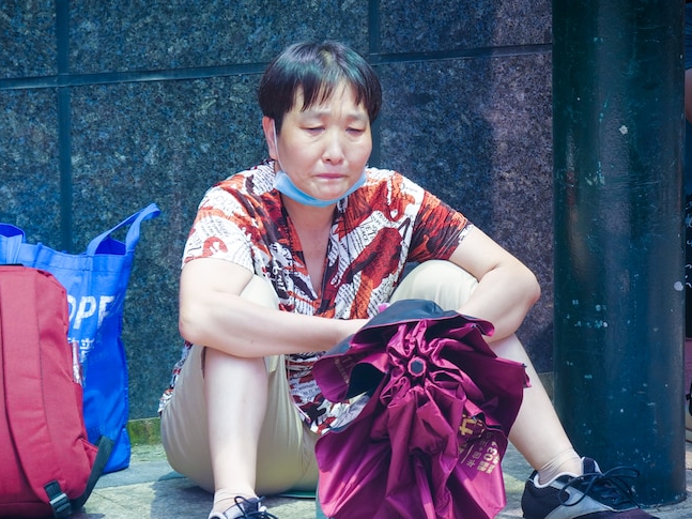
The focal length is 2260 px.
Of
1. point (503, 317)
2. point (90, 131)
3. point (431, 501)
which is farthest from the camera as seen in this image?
point (90, 131)

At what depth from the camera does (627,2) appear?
540 centimetres

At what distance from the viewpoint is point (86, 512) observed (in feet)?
18.9

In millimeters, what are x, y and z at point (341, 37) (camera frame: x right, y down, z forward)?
(-14, -715, 7294)

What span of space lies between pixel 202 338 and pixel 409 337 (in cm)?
75

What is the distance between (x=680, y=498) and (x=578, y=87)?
3.55 ft

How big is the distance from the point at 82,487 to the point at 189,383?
15.2 inches

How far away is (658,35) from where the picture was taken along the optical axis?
17.8 ft

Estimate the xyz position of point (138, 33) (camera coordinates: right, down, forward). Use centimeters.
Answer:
(-64, -69, 691)

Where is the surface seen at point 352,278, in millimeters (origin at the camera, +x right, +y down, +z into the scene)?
(17, 50, 5876)

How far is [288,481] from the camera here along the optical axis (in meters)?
5.80

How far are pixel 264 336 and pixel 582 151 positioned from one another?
1.04 metres

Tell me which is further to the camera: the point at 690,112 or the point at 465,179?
the point at 465,179

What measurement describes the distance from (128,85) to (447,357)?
264 centimetres

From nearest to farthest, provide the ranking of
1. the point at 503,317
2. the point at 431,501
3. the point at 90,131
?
the point at 431,501
the point at 503,317
the point at 90,131

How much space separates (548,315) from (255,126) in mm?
1352

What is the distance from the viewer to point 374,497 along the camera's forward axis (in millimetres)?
4643

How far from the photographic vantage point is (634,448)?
5620mm

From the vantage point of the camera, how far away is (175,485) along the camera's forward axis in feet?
20.4

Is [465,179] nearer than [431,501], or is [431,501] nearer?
[431,501]

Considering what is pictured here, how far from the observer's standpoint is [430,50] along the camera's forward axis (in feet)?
24.4

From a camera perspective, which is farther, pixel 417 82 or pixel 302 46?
pixel 417 82

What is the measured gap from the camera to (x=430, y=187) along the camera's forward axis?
296 inches
